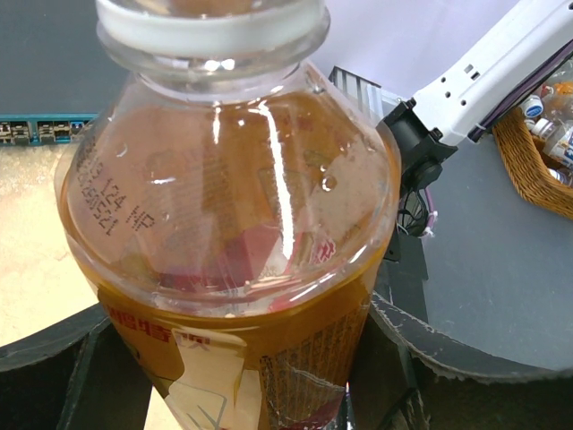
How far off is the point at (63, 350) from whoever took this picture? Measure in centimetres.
7.3 cm from the camera.
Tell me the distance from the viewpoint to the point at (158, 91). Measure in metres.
It's 0.067 m away.
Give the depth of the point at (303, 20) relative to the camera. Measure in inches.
Depth: 2.4 in.
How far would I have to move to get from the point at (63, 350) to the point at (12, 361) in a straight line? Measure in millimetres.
It's about 9 mm.
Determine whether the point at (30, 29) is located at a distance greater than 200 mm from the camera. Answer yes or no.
yes
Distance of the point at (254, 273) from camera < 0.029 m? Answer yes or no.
no
